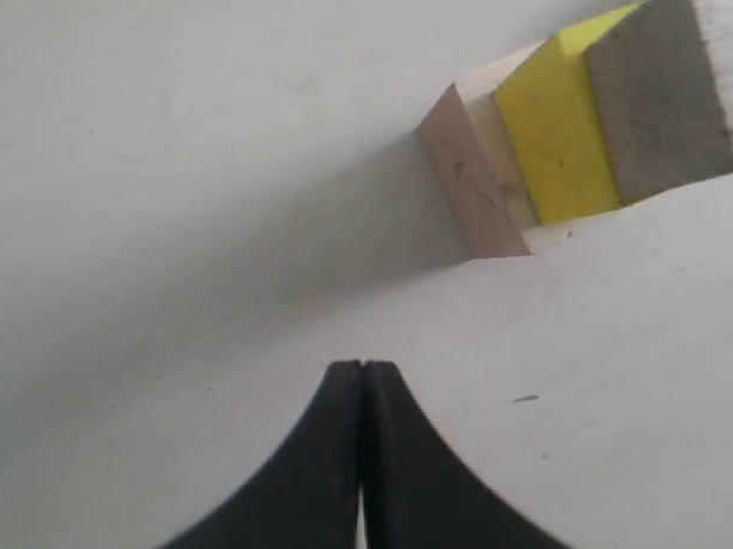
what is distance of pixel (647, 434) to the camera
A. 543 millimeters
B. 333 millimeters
B.
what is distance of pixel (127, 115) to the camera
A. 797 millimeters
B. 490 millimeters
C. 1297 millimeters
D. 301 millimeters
D.
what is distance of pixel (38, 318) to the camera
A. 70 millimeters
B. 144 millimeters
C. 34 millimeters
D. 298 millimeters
D.
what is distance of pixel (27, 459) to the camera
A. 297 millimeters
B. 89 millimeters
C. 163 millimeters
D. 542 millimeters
A.
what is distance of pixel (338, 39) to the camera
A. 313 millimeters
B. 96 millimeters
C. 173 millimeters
A.
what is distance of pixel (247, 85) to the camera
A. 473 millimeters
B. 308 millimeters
B.
